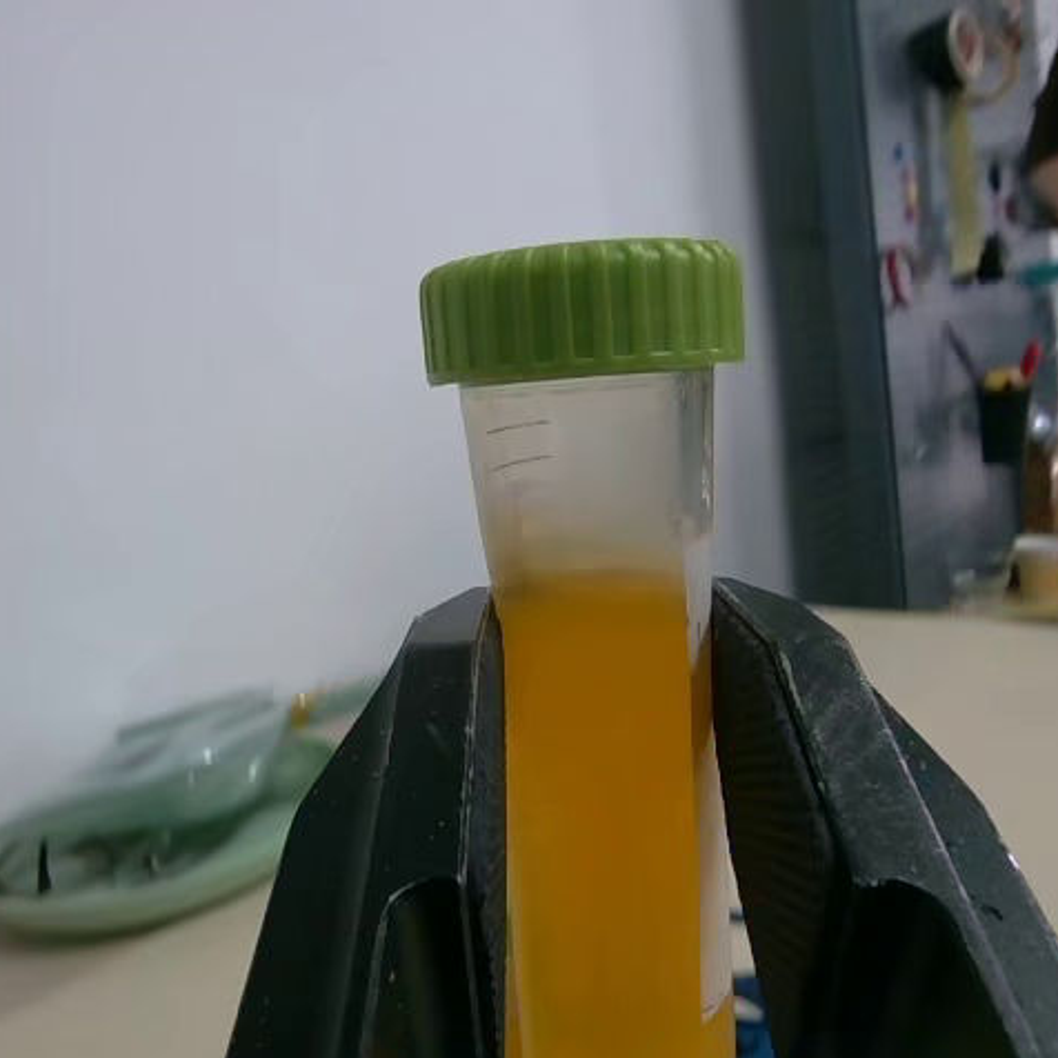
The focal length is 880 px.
What's the actual width across the green cap? Answer: 12 mm.
